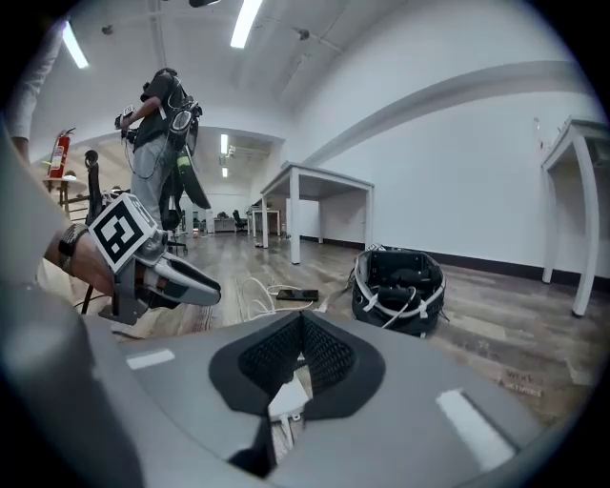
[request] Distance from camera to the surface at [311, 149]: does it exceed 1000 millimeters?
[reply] Yep
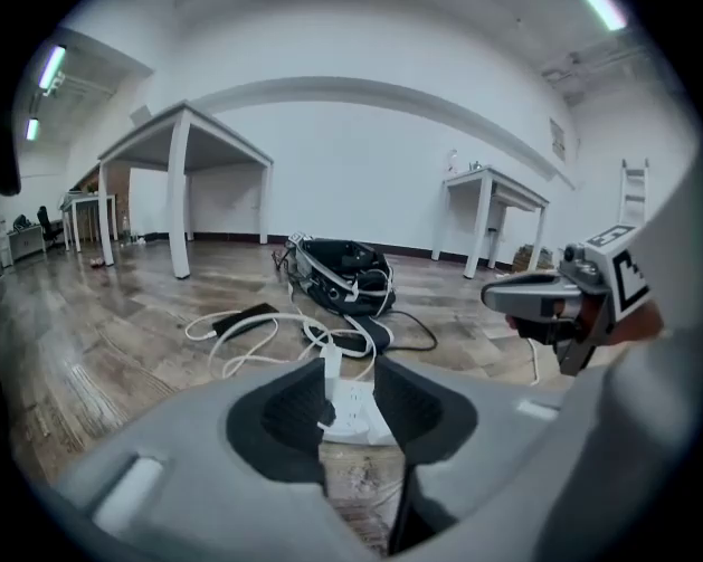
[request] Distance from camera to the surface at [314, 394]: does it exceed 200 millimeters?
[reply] Nope
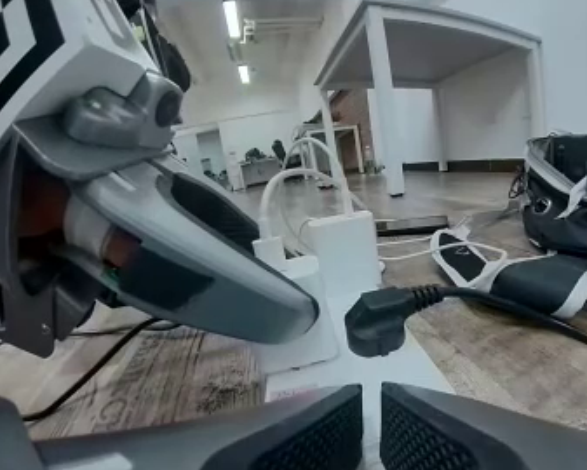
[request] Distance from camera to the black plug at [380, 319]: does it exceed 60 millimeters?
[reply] Yep
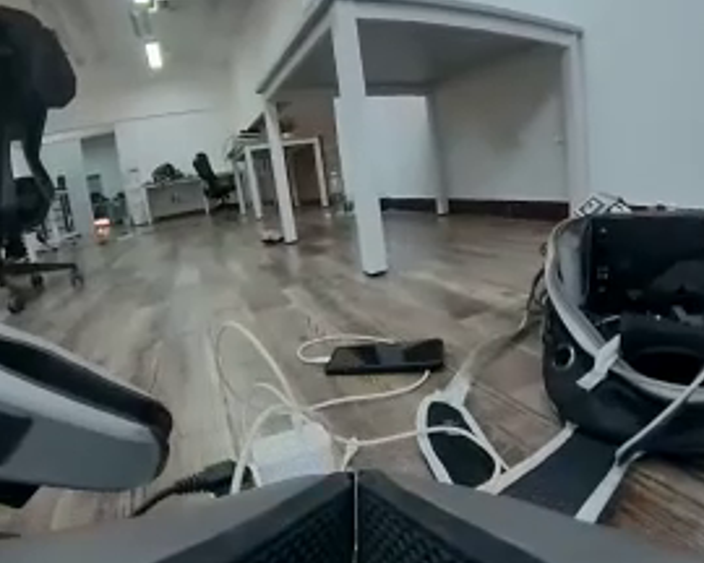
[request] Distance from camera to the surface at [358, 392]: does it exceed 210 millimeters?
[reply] Yep
